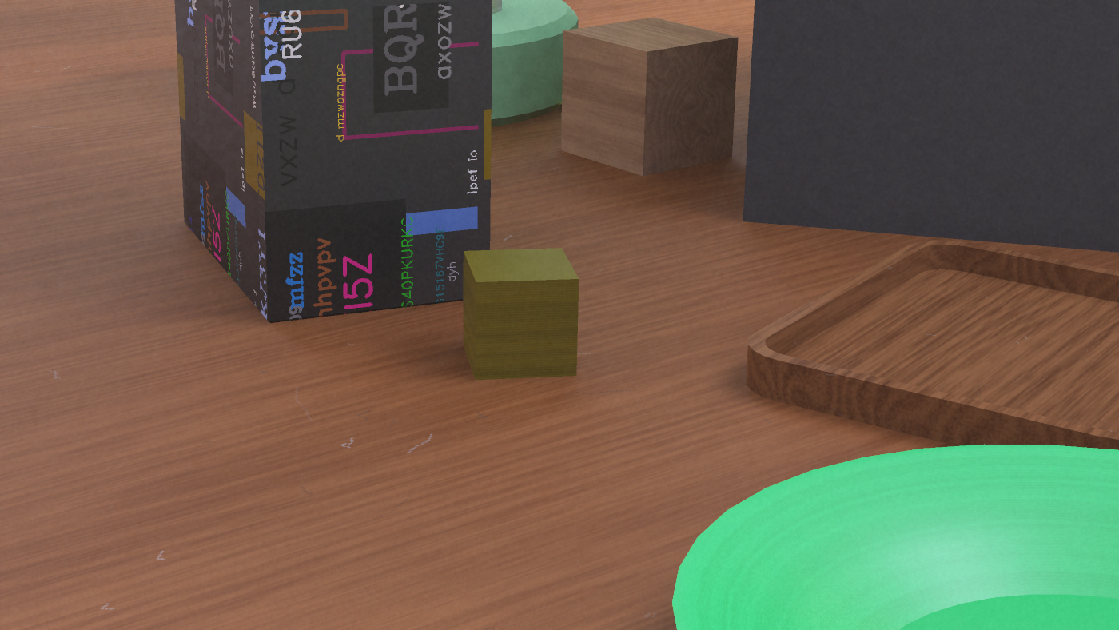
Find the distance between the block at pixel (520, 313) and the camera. 50.0 cm
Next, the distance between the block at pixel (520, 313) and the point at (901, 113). 17.7 cm
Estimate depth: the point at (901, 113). 61.9 cm
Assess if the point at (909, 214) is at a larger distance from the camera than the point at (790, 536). yes
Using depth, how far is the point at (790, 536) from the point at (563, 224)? 26.5 cm
